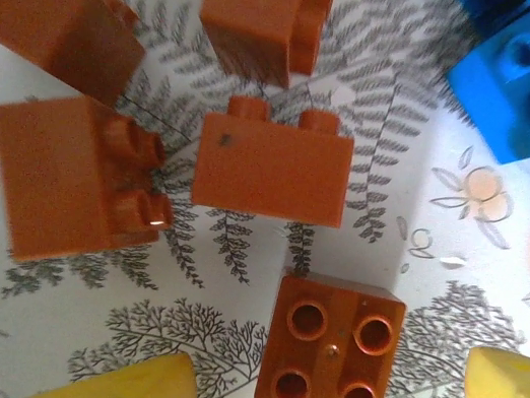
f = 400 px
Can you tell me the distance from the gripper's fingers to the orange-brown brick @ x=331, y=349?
6 millimeters
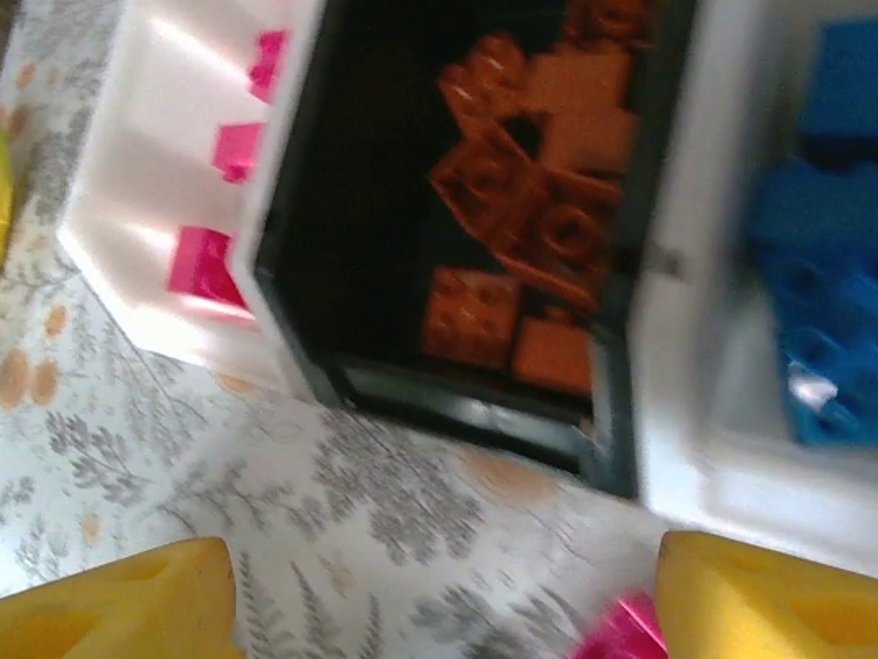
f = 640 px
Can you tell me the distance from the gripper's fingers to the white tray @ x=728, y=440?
93 millimeters
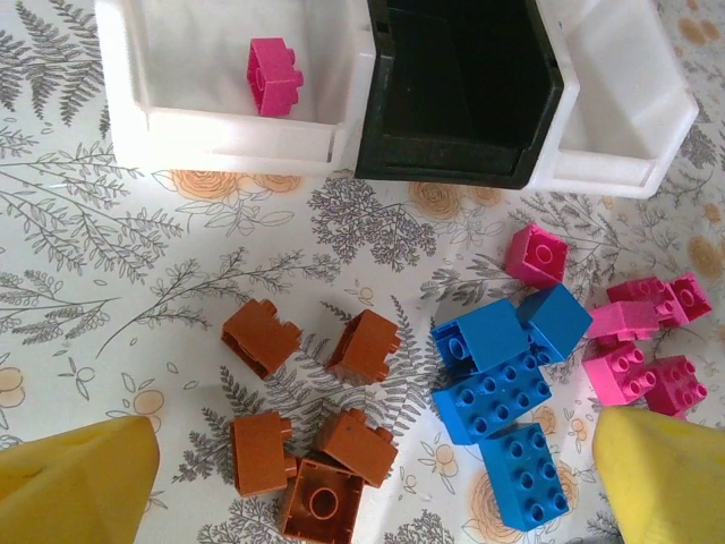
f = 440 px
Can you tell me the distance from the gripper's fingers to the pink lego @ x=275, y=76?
221 millimeters
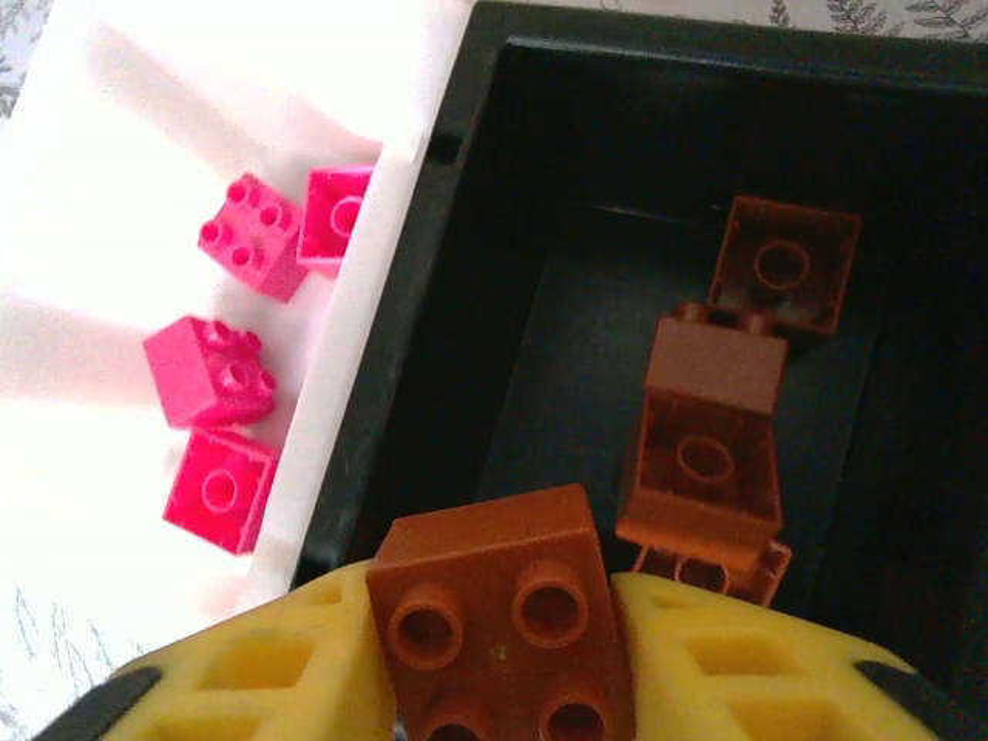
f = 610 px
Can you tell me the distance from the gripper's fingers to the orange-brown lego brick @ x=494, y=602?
14 millimeters
